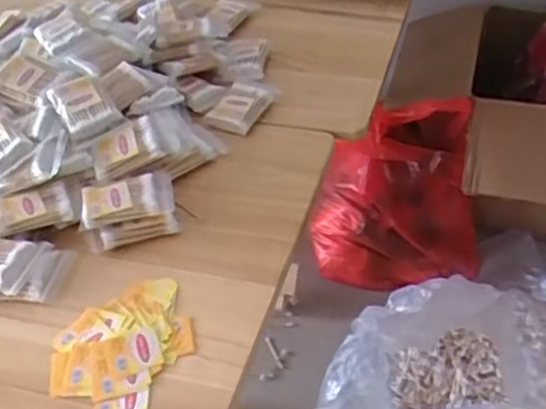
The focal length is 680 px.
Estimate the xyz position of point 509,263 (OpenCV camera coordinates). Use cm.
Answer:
(45.2, 11.3, 127.2)

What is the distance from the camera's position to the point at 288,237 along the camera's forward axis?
0.670 meters

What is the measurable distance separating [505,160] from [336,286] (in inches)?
15.17

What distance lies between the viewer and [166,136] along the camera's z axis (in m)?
0.737

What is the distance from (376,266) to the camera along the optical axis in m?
1.235

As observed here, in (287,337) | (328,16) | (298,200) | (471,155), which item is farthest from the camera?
(287,337)

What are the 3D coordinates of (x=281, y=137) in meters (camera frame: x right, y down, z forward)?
(0.010, -0.077, 0.774)

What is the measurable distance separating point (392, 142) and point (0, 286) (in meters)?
0.759

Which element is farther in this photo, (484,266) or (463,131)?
(484,266)

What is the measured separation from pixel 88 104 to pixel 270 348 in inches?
23.87

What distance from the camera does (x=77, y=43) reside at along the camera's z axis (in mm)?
827

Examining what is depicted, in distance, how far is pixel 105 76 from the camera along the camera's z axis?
0.781 m

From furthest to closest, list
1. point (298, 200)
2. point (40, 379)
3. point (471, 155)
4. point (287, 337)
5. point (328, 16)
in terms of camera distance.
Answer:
1. point (287, 337)
2. point (471, 155)
3. point (328, 16)
4. point (298, 200)
5. point (40, 379)

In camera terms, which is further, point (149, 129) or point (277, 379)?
point (277, 379)

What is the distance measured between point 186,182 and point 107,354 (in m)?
0.220

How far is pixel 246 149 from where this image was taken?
0.765 m

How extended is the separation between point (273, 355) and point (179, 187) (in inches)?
21.18

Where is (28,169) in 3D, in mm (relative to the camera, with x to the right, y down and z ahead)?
(-243, -35, 685)

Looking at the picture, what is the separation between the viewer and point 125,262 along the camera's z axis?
0.659 m

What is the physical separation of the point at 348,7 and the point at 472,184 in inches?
14.10

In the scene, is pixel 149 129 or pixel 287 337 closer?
pixel 149 129

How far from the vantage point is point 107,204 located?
2.213ft

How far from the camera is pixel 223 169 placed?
0.749 metres
